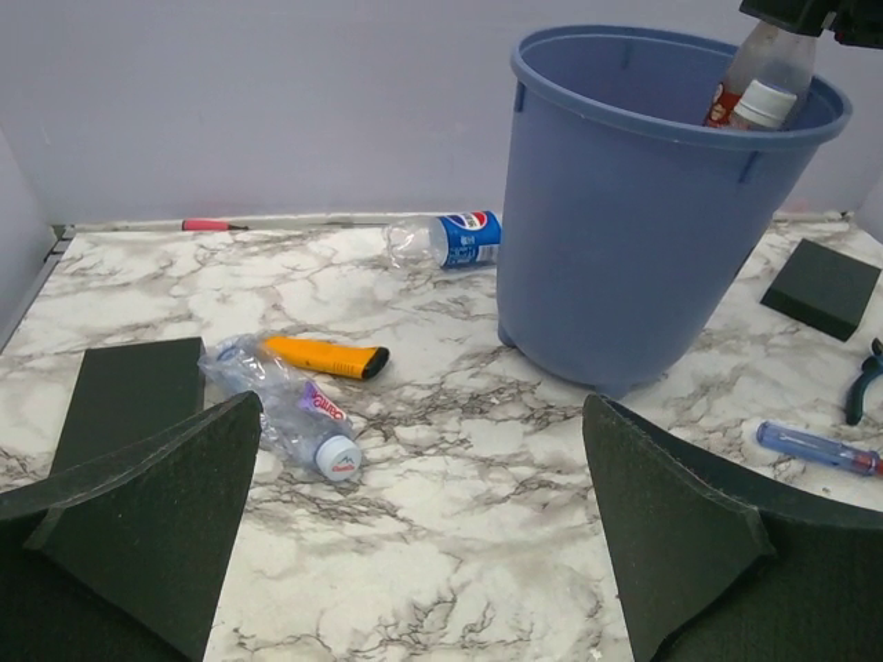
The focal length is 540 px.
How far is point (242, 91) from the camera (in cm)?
61.8
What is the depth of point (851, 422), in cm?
52.1
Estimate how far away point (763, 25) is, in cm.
35.6
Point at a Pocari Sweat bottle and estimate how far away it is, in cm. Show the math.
Location: (458, 240)
Edges: (441, 217), (446, 268)
Size in pixels = √((446 − 441)² + (268 − 217)²) = 51 px
True size ≈ 5.9 cm
Distance from the camera = focal length × true size / size in pixels = 540 × 5.9 / 51 = 62.5 cm
